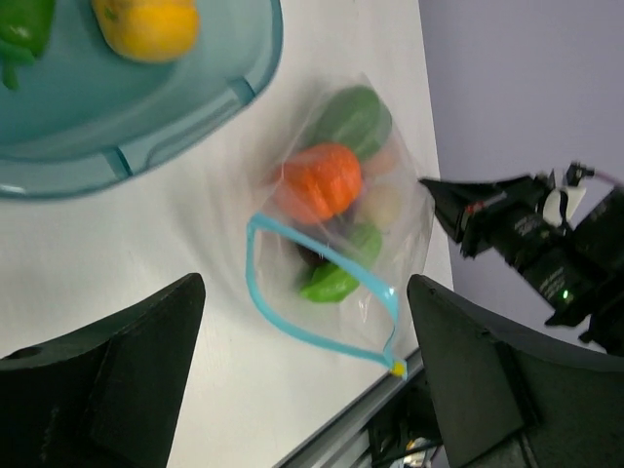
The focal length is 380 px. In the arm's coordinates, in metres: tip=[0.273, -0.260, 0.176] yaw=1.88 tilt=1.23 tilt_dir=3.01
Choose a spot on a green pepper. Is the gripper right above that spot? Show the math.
Green pepper: at (24, 19)
Spot straight below the gripper: (123, 289)
Offset right in the picture ≈ -0.076 m
Offset up in the picture ≈ 0.140 m
Picture right, in the arm's axes = (cos(yaw), sin(yaw)) = (cos(1.88), sin(1.88)) = (-0.304, 0.953)
Picture up, in the arm's axes = (-sin(yaw), cos(yaw)) = (-0.953, -0.304)
Move = offset right × picture right + offset up × picture up = -0.076 × (-0.304, 0.953) + 0.140 × (-0.953, -0.304) = (-0.110, -0.115) m
New position = tip + move = (0.273, -0.260) + (-0.110, -0.115) = (0.163, -0.375) m
Distance to move = √((-0.110)² + (-0.115)²) = 0.159 m
Lined up (within 0.02 m)? 0.159 ≥ 0.02, so no
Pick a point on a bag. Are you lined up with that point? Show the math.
Bag: at (338, 234)
Spot straight below the gripper: (123, 289)
Offset right in the picture ≈ 0.171 m
Offset up in the picture ≈ 0.055 m
Picture right, in the arm's axes = (cos(yaw), sin(yaw)) = (cos(1.88), sin(1.88)) = (-0.304, 0.953)
Picture up, in the arm's axes = (-sin(yaw), cos(yaw)) = (-0.953, -0.304)
Move = offset right × picture right + offset up × picture up = 0.171 × (-0.304, 0.953) + 0.055 × (-0.953, -0.304) = (-0.104, 0.146) m
New position = tip + move = (0.273, -0.260) + (-0.104, 0.146) = (0.169, -0.114) m
Distance to move = √((-0.104)² + 0.146²) = 0.179 m
Lined up (within 0.02 m)? 0.179 ≥ 0.02, so no
